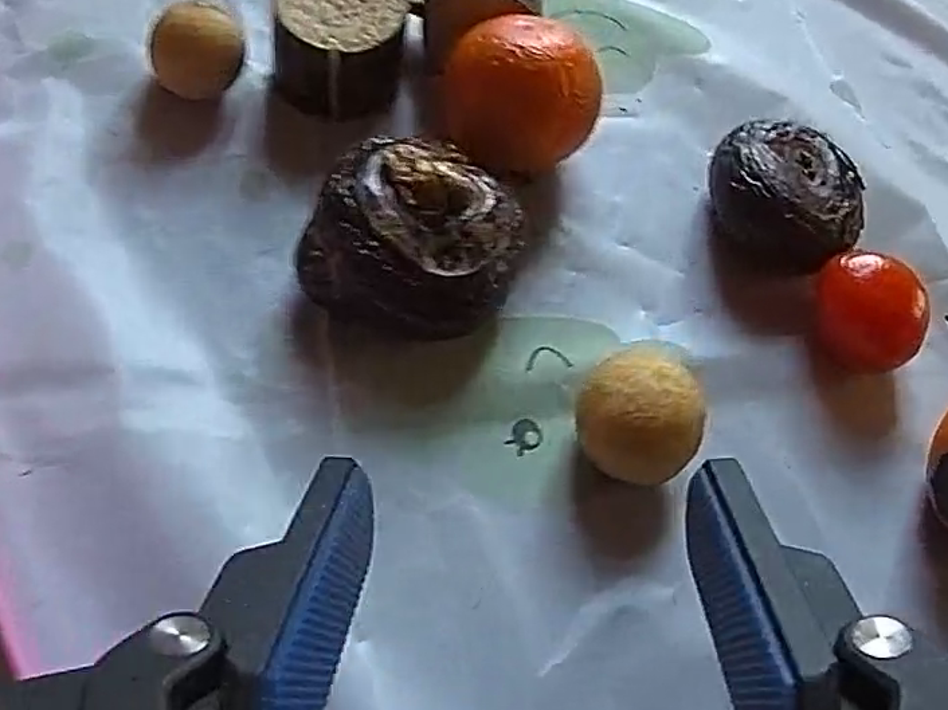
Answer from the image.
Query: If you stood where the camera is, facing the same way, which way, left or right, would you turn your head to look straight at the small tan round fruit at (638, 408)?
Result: right
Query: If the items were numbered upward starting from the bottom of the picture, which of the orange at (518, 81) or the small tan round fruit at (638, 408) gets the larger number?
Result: the orange
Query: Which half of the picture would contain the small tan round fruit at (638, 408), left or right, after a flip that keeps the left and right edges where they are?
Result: right
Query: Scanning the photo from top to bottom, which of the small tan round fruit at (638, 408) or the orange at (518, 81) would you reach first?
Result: the orange
